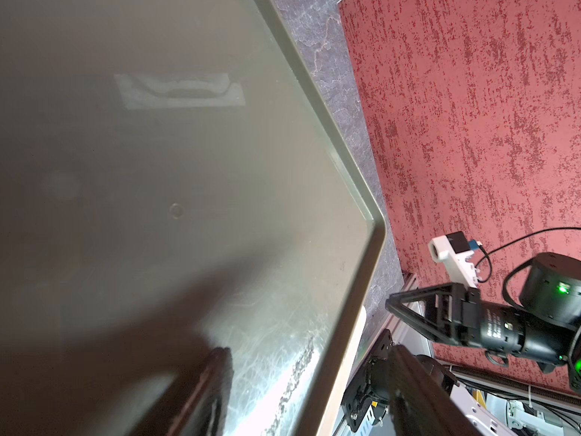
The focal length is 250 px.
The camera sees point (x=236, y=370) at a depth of 105 mm.
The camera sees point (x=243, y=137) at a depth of 114 mm.
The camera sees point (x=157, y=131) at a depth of 91 mm.
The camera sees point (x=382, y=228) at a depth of 183 mm.
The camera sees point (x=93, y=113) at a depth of 79 mm.
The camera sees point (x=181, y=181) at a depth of 96 mm.
